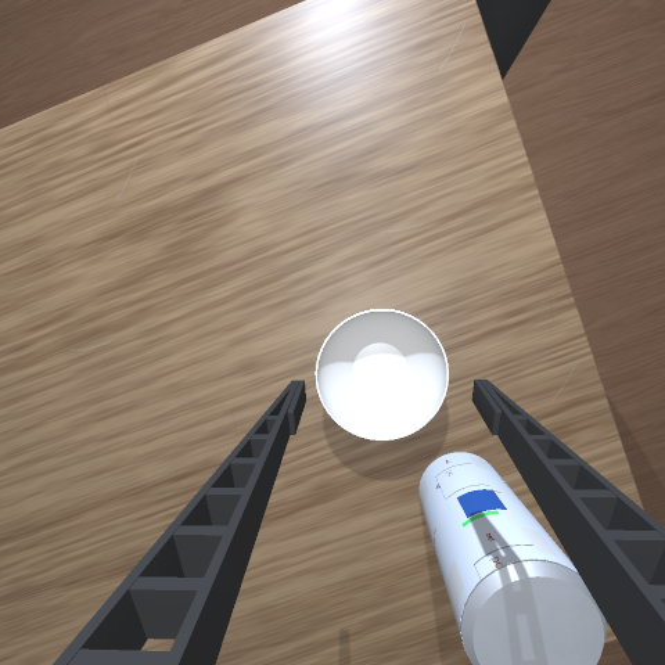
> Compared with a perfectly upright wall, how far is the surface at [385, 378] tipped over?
Approximately 90°.
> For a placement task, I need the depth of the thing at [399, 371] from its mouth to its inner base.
Approximately 0.024 m.
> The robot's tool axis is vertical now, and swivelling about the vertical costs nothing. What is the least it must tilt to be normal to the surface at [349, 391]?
Approximately 31°.
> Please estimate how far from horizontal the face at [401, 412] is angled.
Approximately 37°.
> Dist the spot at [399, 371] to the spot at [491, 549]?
Approximately 0.129 m.
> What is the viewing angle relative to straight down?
Approximately 7°.
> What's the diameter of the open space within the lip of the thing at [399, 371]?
Approximately 0.094 m.
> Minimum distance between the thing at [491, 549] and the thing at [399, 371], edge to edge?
Approximately 0.037 m.
